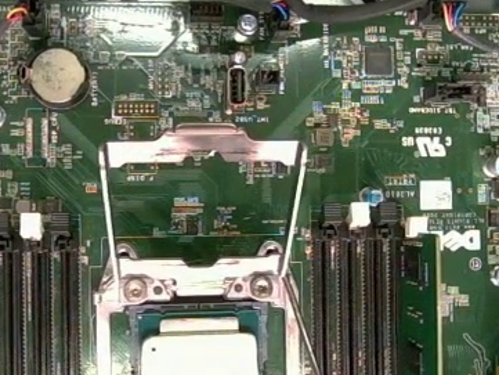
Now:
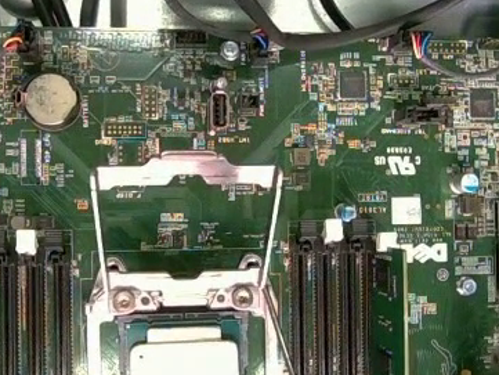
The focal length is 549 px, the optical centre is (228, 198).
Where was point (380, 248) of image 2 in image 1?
[410, 234]
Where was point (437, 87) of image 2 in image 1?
[469, 64]
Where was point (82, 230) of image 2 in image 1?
[91, 215]
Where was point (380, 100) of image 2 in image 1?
[408, 77]
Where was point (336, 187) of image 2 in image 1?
[361, 170]
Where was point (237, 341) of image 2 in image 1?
[255, 333]
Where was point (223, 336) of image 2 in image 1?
[240, 328]
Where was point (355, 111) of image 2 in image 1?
[382, 89]
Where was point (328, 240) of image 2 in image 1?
[353, 225]
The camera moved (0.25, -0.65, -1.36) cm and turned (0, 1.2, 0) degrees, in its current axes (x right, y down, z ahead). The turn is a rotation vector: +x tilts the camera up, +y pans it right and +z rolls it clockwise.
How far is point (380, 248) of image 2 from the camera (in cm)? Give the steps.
Same point in image 1: (410, 234)
Lens distortion: small
With the camera's turn undone = (410, 234) rotated by (0, -1.2, 0) degrees = (397, 234)
Disparity in x = 397 - 380 = 17 px
Pixels from centre = 397 - 228 = 169 px
Depth = (focal length * move right - pixels from centre * move ahead) / disparity = (549 * 0.25 - 169 * (-1.36)) / 17 = (137.25 - (-229.84)) / 17 = 367.09 / 17 = 21.6 cm
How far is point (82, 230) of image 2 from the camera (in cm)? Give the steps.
Same point in image 1: (91, 215)
Lens distortion: small
With the camera's turn undone = (91, 215) rotated by (0, -1.2, 0) degrees = (79, 215)
Disparity in y = 215 - 230 = -15 px
Pixels from centre = 215 - 198 = 17 px
Depth = (focal length * move down - pixels from centre * move ahead) / disparity = (549 * (-0.65) - 17 * (-1.36)) / (-15) = (-356.85 - (-23.12)) / (-15) = -333.73 / (-15) = 22.2 cm
